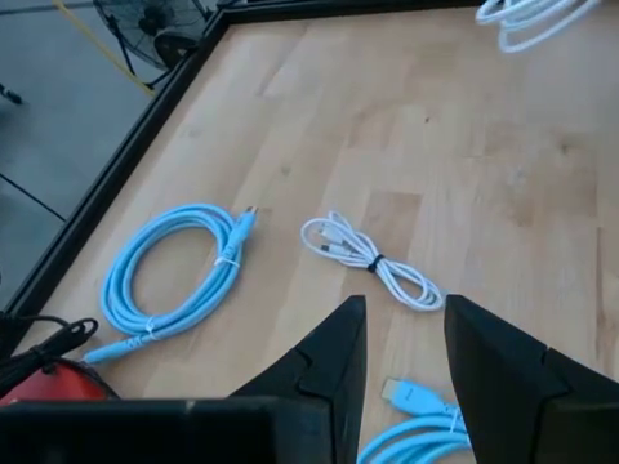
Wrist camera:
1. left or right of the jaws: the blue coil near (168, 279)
left
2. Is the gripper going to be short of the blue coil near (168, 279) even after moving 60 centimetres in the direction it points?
no
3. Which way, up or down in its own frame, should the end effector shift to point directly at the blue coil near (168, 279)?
down
